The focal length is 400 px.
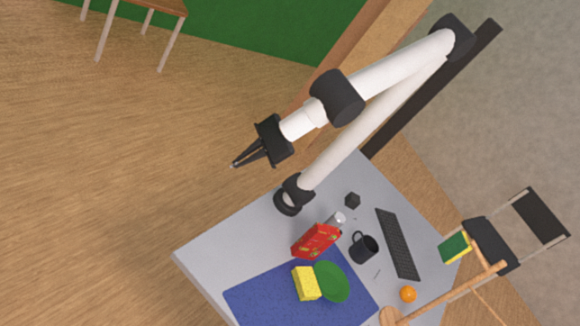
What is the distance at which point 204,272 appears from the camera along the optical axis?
3.717 ft

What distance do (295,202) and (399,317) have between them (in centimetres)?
57.7

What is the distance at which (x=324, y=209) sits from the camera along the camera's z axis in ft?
5.349

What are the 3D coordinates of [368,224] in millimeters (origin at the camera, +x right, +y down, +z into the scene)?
(350, 274, 1733)

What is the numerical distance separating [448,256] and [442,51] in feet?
1.995

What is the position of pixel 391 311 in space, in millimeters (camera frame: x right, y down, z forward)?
(375, 548, 1427)

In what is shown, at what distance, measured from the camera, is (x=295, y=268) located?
50.46 inches

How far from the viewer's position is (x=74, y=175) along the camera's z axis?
6.080 ft

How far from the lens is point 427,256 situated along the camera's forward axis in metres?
1.829

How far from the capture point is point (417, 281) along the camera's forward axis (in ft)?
5.416

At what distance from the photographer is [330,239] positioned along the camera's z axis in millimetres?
1306

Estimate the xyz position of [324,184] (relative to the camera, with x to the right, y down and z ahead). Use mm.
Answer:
(155, 96, 1749)

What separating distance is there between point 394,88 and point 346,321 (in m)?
0.769

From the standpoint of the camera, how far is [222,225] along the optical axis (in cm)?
128.2

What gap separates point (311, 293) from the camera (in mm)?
1244
